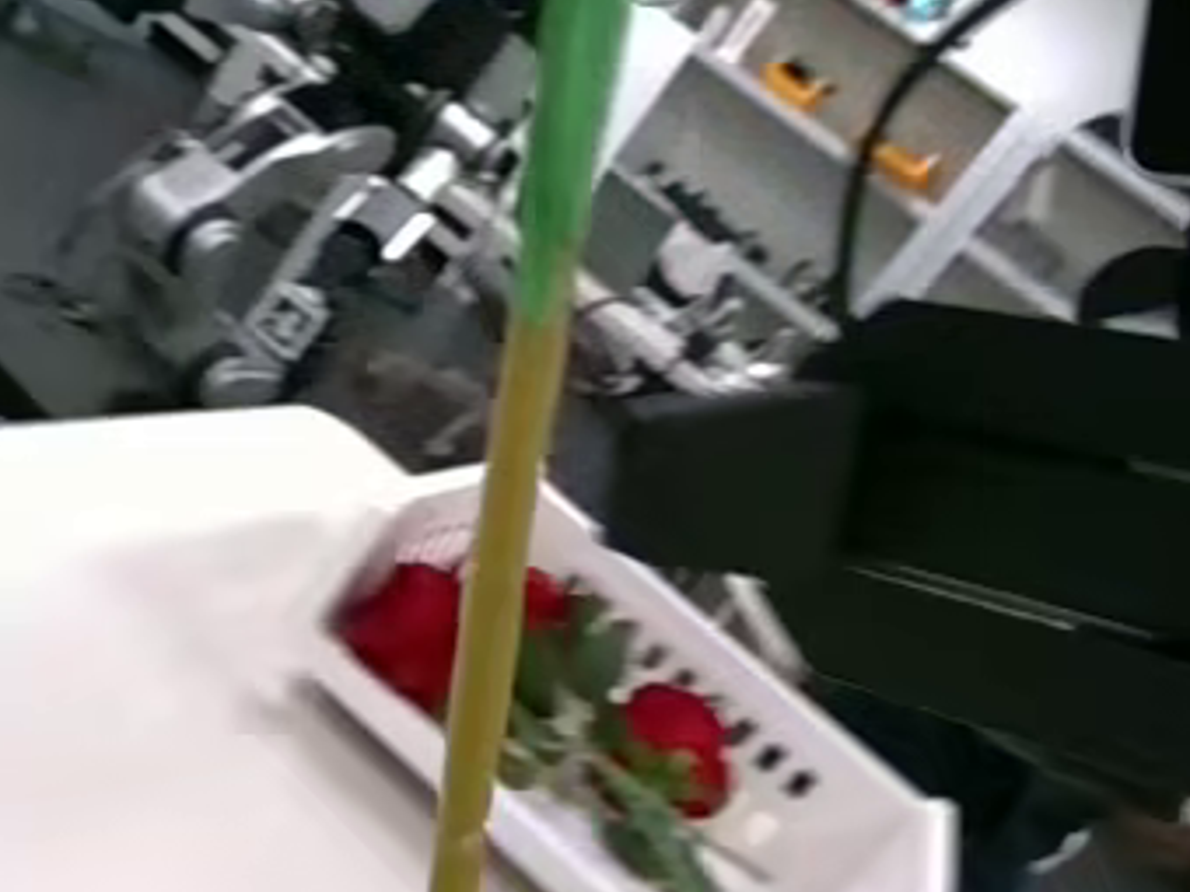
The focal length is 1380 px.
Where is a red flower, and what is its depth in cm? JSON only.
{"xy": [659, 715], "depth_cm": 84.1}
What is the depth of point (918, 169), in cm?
500.8
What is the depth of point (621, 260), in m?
3.18
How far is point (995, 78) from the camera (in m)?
4.93
